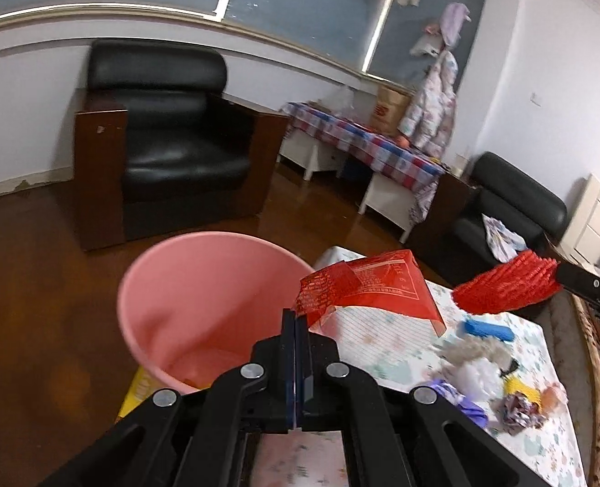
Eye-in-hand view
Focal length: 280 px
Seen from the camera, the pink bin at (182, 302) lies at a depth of 0.35 meters.
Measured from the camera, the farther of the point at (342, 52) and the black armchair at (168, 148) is the point at (342, 52).
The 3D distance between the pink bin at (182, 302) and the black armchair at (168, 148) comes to 0.87 meters.
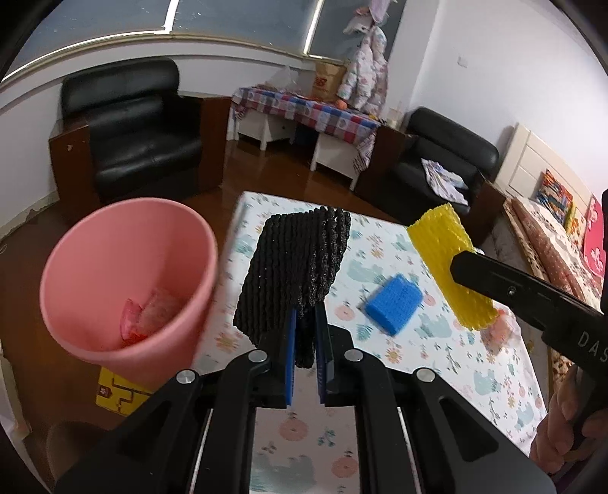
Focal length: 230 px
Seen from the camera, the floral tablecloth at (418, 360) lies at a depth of 0.22 meters.
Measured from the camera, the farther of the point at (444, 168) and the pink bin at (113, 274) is the point at (444, 168).
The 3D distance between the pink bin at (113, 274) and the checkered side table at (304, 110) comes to 1.62 meters.
